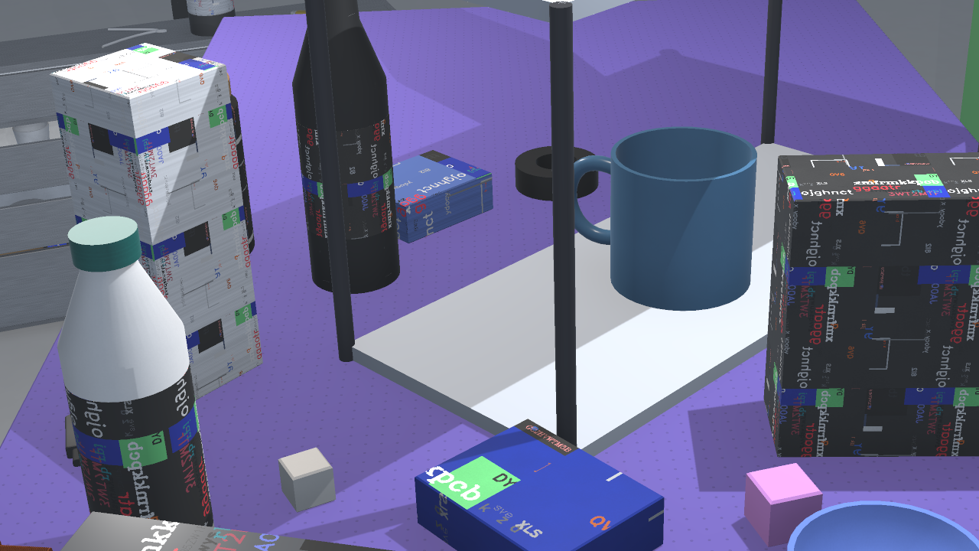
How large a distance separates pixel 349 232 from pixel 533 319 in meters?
0.136

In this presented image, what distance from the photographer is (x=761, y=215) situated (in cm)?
101.3

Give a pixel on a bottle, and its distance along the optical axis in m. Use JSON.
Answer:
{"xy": [130, 383], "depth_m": 0.634}

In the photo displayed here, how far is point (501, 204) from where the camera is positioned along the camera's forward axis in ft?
3.509

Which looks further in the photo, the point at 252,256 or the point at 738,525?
the point at 252,256

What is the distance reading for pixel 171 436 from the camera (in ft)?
2.153

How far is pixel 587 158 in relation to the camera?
92.1 cm

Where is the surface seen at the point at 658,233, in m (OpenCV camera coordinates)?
(0.103, -0.026, 0.872)

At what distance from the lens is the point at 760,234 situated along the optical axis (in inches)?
38.81

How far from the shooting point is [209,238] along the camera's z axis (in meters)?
0.810

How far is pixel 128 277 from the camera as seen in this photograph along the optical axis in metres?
0.631

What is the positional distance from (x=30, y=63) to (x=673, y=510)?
215.7 cm

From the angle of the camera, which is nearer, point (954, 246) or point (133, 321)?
point (133, 321)

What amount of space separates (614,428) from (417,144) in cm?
46.8

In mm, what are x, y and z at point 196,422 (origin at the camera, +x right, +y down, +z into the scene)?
(-138, 69, 676)

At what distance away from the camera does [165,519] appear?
0.670 m

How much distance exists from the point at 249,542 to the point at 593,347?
1.003ft

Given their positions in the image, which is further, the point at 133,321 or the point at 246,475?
the point at 246,475
